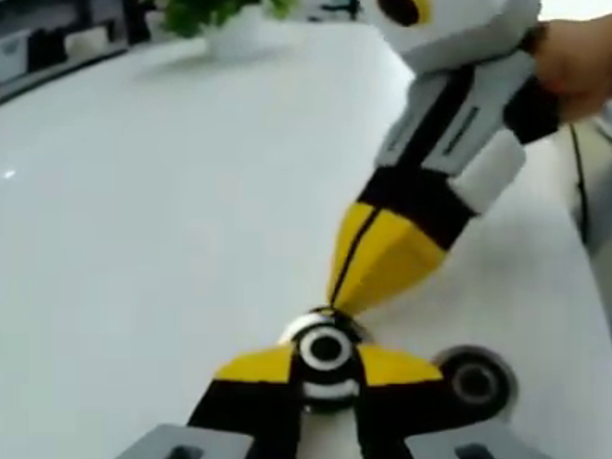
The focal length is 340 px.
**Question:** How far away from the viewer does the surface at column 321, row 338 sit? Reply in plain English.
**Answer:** Roughly 14 centimeters from the viewpoint.

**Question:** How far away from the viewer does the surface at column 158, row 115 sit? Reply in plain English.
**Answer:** Roughly 41 centimeters from the viewpoint.

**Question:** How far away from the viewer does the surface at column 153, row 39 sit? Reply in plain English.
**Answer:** Roughly 113 centimeters from the viewpoint.

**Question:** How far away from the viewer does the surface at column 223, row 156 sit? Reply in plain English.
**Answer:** Roughly 30 centimeters from the viewpoint.

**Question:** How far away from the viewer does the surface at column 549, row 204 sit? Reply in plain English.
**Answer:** Roughly 24 centimeters from the viewpoint.

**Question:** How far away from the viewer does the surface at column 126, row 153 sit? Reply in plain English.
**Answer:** Roughly 32 centimeters from the viewpoint.

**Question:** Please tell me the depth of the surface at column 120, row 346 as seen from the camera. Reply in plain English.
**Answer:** Approximately 15 centimeters.

